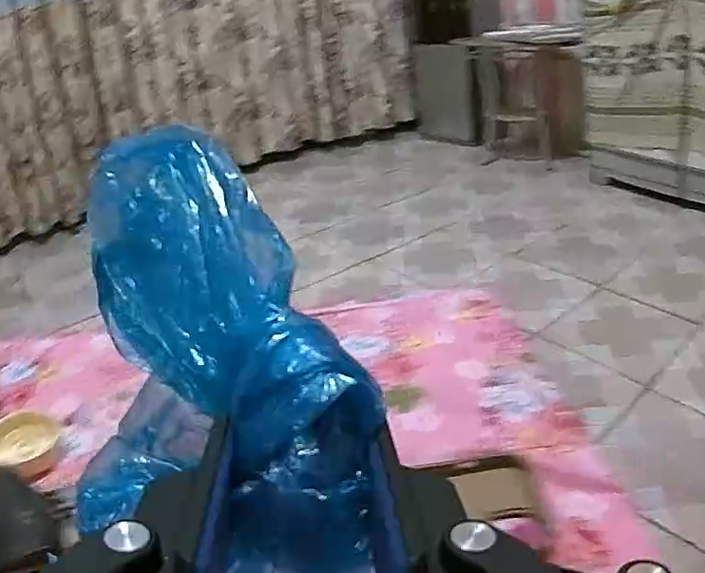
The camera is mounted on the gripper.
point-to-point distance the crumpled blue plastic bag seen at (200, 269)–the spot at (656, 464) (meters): 0.98
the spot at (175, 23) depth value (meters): 2.22
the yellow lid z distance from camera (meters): 0.35
